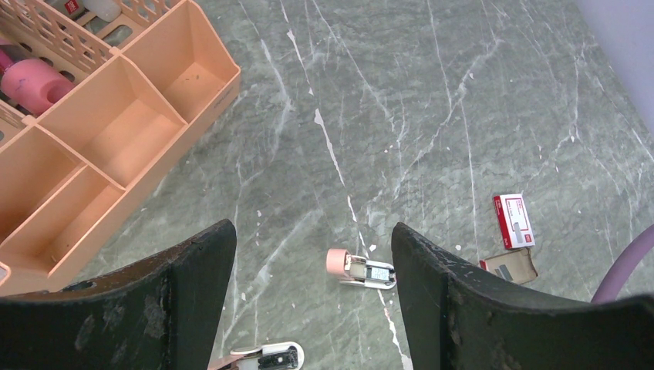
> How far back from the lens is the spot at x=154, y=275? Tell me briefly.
The distance from the camera to the spot at x=154, y=275 is 8.3 centimetres.
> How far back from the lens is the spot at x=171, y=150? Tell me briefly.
The distance from the camera to the spot at x=171, y=150 is 30.6 centimetres.
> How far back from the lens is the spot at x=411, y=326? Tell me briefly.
The distance from the camera to the spot at x=411, y=326 is 11.4 centimetres.
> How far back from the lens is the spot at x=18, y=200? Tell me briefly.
The distance from the camera to the spot at x=18, y=200 is 25.8 centimetres.
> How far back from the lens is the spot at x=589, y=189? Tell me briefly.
The distance from the camera to the spot at x=589, y=189 is 49.6 centimetres.
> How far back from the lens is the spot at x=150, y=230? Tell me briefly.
The distance from the camera to the spot at x=150, y=230 is 31.1 centimetres.
